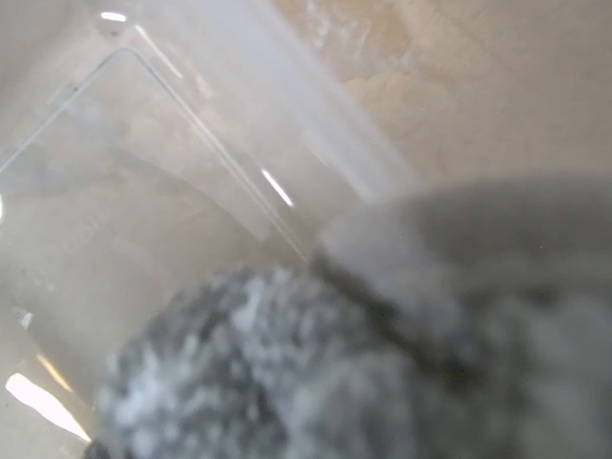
**Question:** What depth would a depth sensor at the camera report for the box floor at (57, 219), in cm? Digits only.
**Answer:** 10.4

**Question:** Work out how far the surface at (8, 75) is from the camera's viewpoint. Give it in cm. Digits only.
**Answer:** 10.0

**Question:** How distant is the box floor at (57, 219) from the surface at (596, 72), in cm? Digits only.
**Answer:** 14.5

